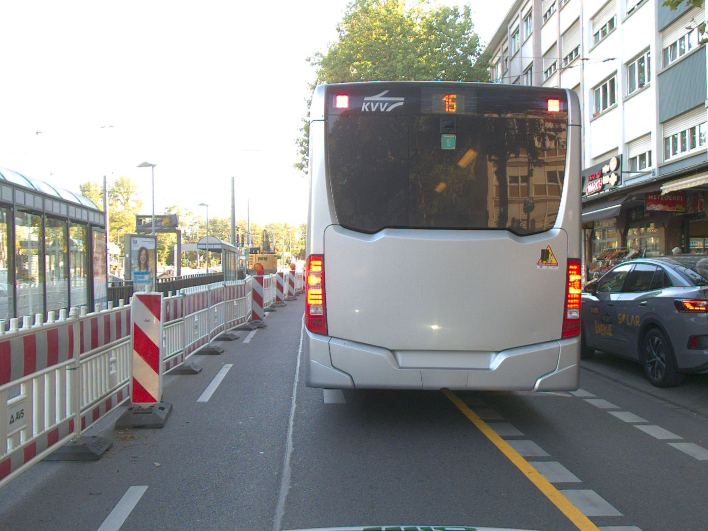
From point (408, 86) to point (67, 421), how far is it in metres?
3.81

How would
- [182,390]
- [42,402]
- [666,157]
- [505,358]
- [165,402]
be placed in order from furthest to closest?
[666,157]
[182,390]
[165,402]
[505,358]
[42,402]

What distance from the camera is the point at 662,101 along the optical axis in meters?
22.3

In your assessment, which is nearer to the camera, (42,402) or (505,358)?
(42,402)

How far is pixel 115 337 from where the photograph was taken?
6.89 meters

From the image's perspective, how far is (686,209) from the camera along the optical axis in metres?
20.2

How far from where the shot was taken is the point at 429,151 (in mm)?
6283

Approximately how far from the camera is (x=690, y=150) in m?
20.9

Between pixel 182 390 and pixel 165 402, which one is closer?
pixel 165 402

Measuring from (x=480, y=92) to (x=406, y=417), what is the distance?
2.87 m

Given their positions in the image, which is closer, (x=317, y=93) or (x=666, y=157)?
(x=317, y=93)

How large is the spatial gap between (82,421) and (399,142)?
11.2 ft

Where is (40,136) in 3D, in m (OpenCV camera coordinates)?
(-9.90, -3.89, 23.00)

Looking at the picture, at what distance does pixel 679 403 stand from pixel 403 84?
188 inches

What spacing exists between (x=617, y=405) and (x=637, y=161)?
19.6 meters

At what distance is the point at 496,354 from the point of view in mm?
6294

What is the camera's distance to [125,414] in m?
6.93

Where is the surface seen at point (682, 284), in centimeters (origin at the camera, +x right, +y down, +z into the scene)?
(410, 22, 875)

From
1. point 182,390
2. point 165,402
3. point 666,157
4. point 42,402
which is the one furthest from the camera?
point 666,157

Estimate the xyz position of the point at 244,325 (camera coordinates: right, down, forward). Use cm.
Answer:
(-250, 130, 1648)

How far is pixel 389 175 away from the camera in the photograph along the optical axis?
6.29 metres

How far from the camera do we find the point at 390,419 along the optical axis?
6.20 metres

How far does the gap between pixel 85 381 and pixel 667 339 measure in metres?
6.72
